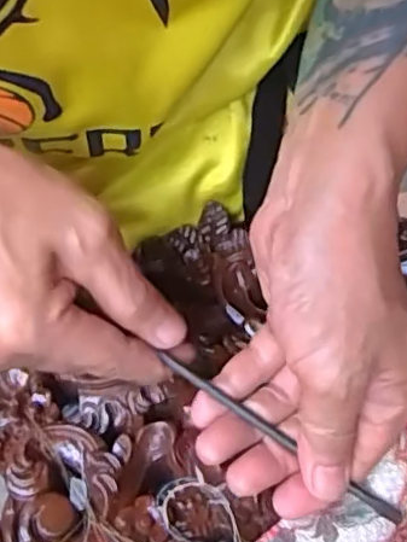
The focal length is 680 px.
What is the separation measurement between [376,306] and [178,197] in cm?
17.0

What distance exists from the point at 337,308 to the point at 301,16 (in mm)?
157

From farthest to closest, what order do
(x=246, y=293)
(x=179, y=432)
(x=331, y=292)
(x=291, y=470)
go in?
1. (x=246, y=293)
2. (x=179, y=432)
3. (x=291, y=470)
4. (x=331, y=292)

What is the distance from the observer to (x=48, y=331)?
0.272m

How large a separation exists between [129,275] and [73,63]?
3.51 inches

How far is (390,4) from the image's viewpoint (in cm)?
25.8

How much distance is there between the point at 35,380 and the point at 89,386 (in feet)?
0.096

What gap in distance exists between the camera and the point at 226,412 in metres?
0.305

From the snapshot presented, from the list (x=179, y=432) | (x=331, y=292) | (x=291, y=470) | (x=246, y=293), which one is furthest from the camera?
(x=246, y=293)

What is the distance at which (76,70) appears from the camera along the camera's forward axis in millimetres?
295

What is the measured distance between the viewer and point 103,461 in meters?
0.317

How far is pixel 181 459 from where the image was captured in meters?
0.324

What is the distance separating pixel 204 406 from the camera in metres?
0.309

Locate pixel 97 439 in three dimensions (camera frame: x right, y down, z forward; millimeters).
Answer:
(-51, 81, 324)

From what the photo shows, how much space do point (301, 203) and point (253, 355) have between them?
8.3cm

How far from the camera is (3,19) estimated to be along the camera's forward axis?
25.9 centimetres

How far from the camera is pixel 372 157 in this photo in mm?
251

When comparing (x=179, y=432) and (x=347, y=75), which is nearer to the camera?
(x=347, y=75)

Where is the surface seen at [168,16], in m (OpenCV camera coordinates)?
(-0.014, -0.106, 0.299)

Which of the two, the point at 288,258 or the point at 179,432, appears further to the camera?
the point at 179,432

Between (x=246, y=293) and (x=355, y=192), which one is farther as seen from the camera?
(x=246, y=293)

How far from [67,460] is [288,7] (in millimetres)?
240

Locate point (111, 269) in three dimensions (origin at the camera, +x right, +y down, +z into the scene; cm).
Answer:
(-3.8, 0.0, 28.6)
